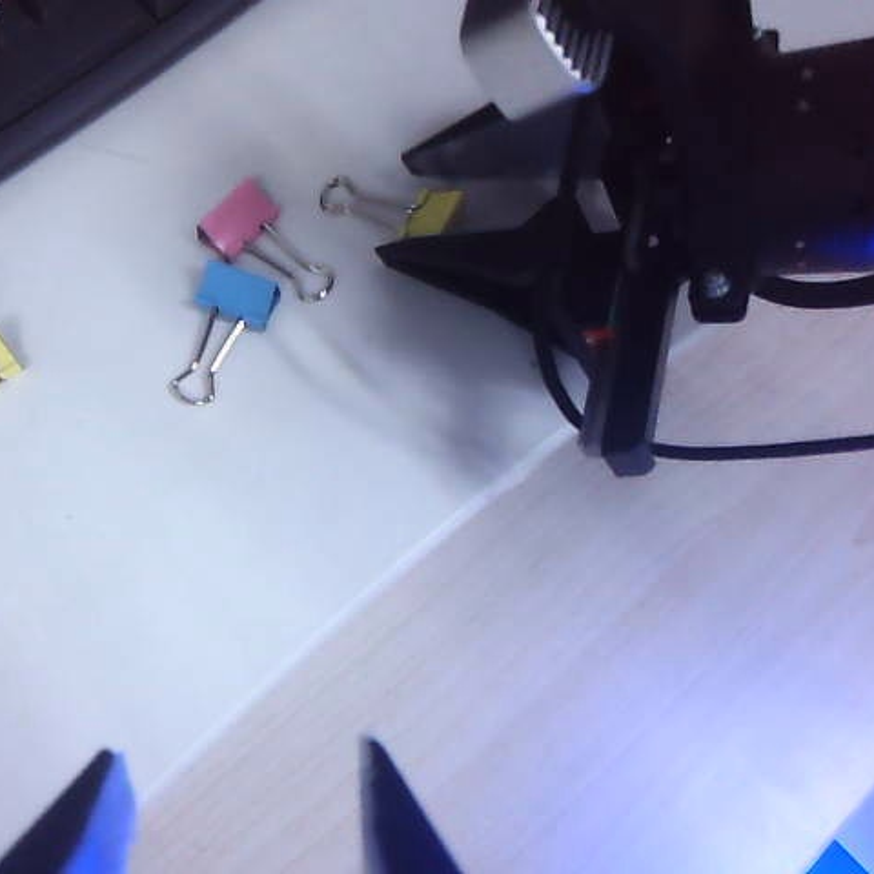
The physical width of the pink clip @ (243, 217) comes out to 17 mm.
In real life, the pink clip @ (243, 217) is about 28 mm long.
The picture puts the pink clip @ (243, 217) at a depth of 286 mm.
